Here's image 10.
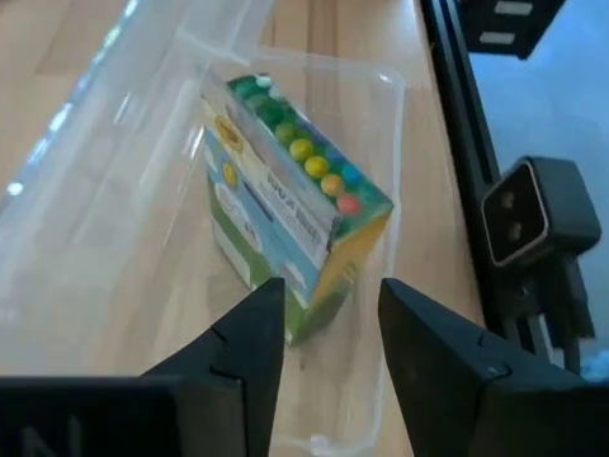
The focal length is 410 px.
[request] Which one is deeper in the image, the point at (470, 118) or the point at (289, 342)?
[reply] The point at (470, 118)
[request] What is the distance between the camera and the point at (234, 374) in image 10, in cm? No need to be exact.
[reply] 6 centimetres
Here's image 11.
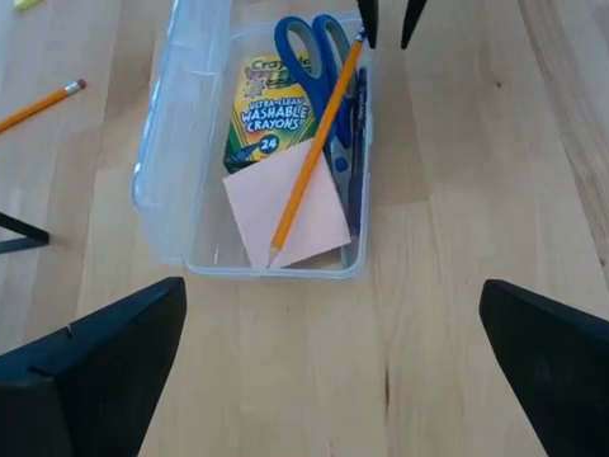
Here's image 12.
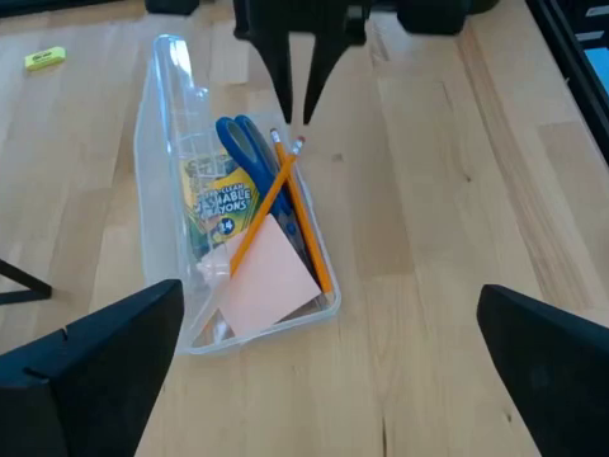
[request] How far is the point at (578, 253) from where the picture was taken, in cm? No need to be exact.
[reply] 34 centimetres
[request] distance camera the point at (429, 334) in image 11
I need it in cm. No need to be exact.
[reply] 26 centimetres
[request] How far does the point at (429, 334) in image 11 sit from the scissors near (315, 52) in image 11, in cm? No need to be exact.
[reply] 21 centimetres
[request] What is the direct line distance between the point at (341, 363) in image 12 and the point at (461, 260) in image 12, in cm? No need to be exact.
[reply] 13 centimetres
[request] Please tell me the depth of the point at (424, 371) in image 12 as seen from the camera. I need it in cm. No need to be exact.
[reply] 31 centimetres
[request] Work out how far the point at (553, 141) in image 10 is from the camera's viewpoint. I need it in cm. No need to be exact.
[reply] 133 centimetres
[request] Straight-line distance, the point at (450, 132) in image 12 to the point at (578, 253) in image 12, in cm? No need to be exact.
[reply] 16 centimetres
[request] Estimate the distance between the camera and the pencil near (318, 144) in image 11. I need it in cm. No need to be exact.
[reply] 28 centimetres
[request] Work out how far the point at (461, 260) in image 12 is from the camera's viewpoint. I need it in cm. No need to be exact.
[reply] 35 centimetres
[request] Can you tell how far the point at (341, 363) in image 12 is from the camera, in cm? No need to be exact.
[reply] 31 centimetres
